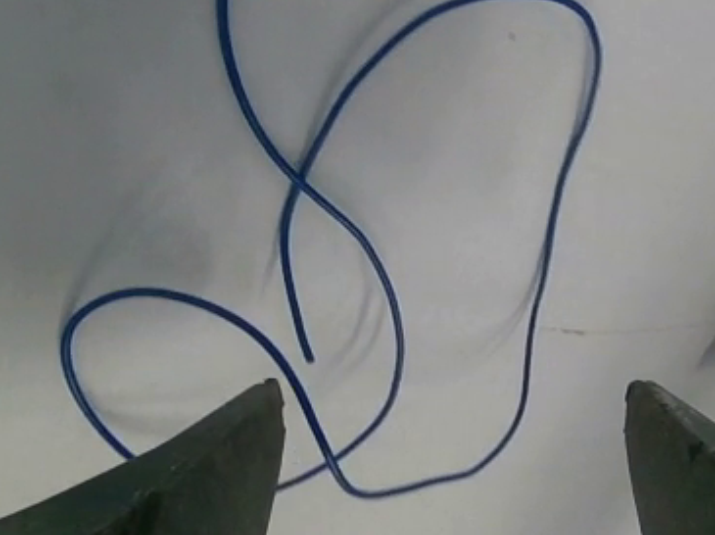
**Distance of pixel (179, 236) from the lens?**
About 156 mm.

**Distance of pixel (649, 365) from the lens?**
About 275 mm.

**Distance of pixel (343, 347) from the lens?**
About 194 mm.

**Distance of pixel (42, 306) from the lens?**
About 151 mm.

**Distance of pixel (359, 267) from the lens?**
About 182 mm.

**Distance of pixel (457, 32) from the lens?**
About 158 mm.

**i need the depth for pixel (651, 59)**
About 187 mm.

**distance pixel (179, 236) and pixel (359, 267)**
About 44 mm.

